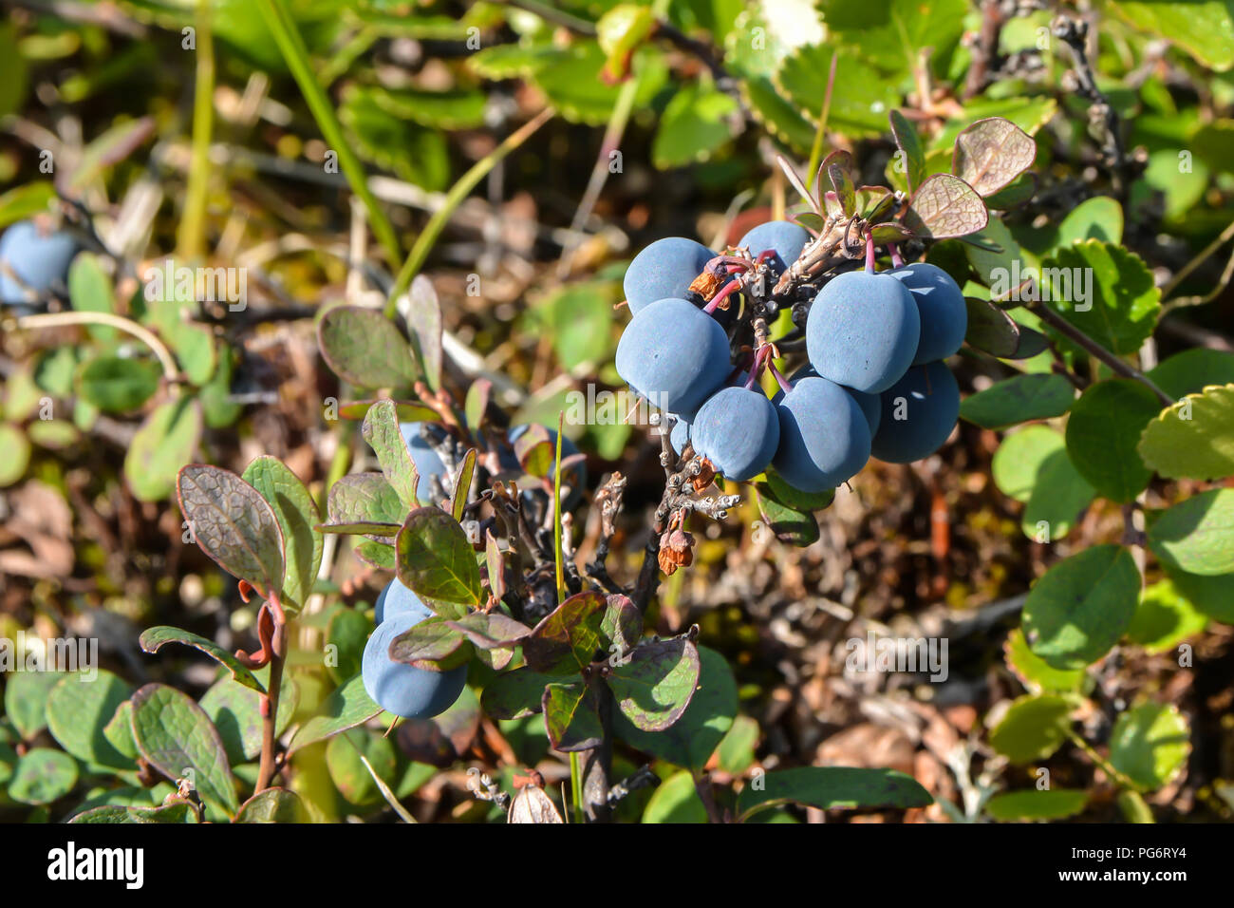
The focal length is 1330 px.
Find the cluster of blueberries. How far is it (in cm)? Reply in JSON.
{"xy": [819, 399], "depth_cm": 11.4}
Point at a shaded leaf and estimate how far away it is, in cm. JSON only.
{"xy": [233, 525], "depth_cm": 12.6}
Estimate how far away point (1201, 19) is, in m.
0.178
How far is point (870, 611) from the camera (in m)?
0.188
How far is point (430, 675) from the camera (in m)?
0.119
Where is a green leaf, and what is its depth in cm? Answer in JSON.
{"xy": [831, 788], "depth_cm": 13.8}
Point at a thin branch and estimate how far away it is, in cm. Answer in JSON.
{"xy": [1098, 351], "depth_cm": 14.0}
